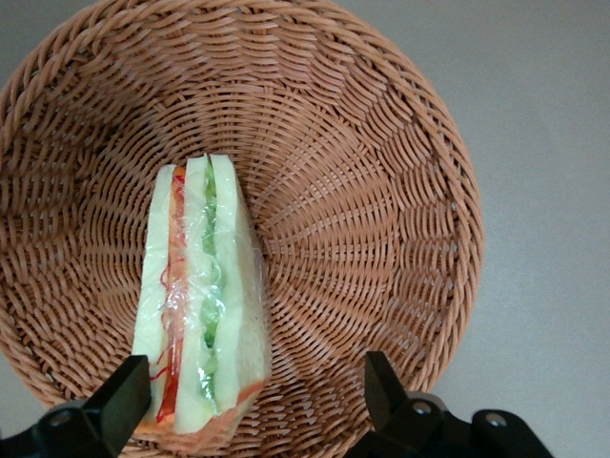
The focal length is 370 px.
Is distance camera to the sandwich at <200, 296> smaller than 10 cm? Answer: No.
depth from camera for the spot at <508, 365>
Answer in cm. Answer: 27.7 cm.
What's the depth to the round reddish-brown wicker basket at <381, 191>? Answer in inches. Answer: 9.5 in.
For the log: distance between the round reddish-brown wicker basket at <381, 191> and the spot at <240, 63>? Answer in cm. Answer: 11.8 cm.
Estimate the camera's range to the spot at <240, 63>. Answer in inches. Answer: 8.7 in.
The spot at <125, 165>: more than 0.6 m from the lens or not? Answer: No.
